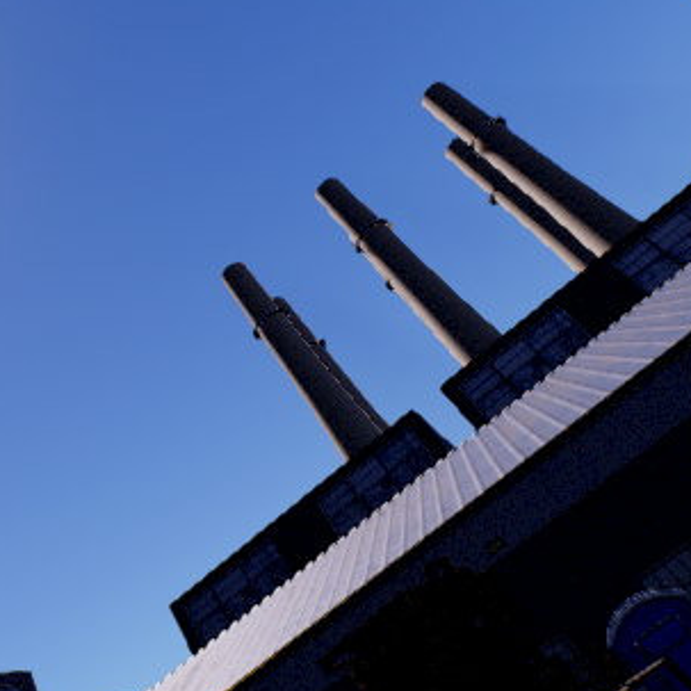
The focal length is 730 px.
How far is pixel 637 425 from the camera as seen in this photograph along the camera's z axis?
2000cm

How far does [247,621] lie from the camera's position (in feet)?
67.1

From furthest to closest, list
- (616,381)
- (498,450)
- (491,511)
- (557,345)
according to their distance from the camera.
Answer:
(557,345) → (491,511) → (498,450) → (616,381)

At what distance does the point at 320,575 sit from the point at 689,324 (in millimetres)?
9989

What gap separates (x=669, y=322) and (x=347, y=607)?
8.58 metres

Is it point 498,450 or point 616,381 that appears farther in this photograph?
point 498,450

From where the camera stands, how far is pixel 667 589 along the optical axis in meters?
13.9

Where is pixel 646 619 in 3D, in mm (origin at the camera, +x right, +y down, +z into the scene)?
(4733, 4436, 13775)

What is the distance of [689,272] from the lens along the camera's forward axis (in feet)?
64.4

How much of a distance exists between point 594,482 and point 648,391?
266 cm

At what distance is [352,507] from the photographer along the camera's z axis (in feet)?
81.7

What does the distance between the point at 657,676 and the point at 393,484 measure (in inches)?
463

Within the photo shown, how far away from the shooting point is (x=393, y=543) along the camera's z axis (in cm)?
1615

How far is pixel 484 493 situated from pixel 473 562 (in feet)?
21.0

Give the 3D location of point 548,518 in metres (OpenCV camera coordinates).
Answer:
(4.74, 4.20, 20.00)

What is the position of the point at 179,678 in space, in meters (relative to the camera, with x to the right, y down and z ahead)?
(-4.71, 8.98, 20.17)

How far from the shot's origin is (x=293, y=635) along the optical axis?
15.2 m

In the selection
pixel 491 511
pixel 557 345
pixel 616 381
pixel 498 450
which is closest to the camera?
pixel 616 381

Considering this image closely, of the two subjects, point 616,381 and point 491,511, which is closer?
point 616,381

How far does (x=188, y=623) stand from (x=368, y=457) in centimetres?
846

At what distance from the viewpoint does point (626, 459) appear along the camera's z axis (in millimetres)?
19864

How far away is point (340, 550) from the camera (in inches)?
782
